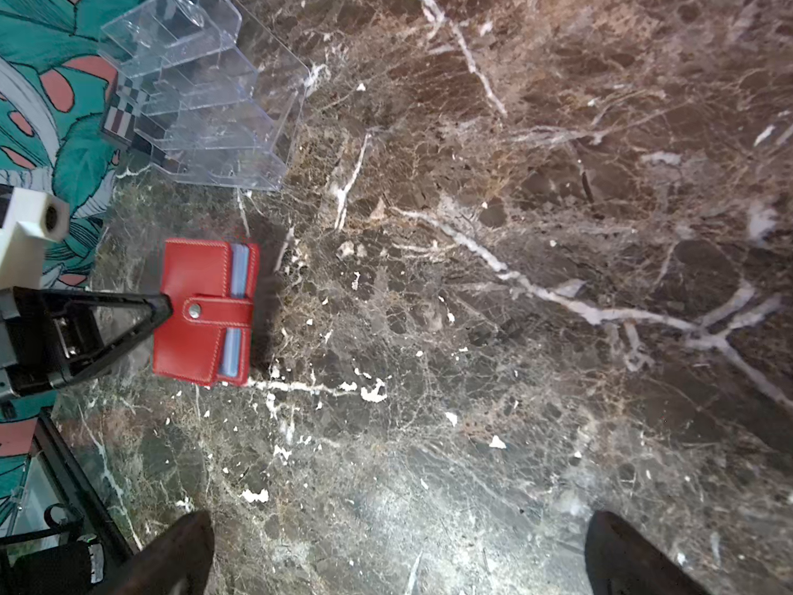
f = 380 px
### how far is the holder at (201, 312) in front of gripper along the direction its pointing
0.196 metres ahead.

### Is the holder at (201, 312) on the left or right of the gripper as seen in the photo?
Left, I think.

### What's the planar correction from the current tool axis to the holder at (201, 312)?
Shift 0.152 metres left and 0.040 metres down.

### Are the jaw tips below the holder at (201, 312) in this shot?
Yes.

